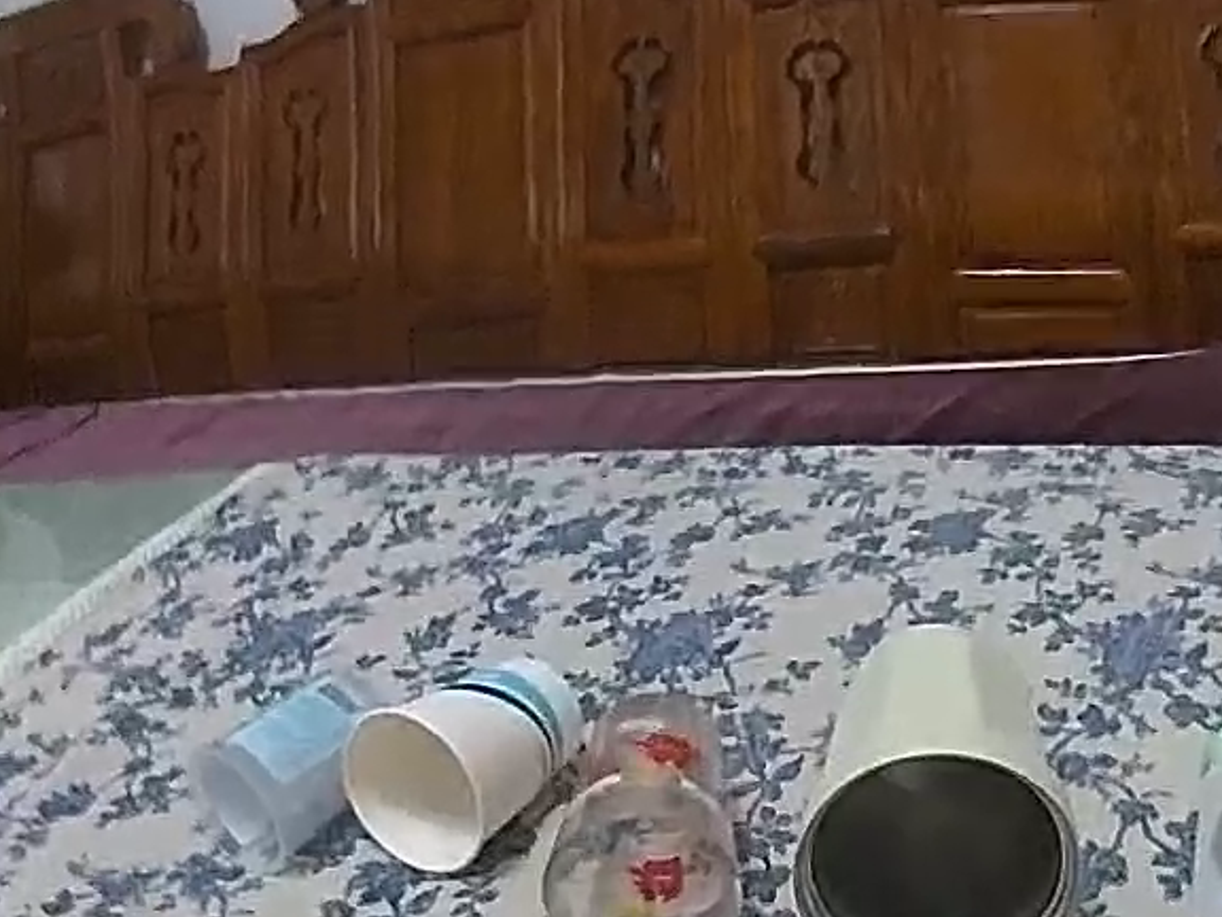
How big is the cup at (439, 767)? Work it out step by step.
Physical size: about 10.1 cm
Endpoints: (370, 835), (545, 665)
Size in pixels = sqrt((545 - 370)^2 + (835 - 665)^2) = 244 px
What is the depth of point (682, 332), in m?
1.570
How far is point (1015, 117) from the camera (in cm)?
141.6
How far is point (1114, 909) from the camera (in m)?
0.444
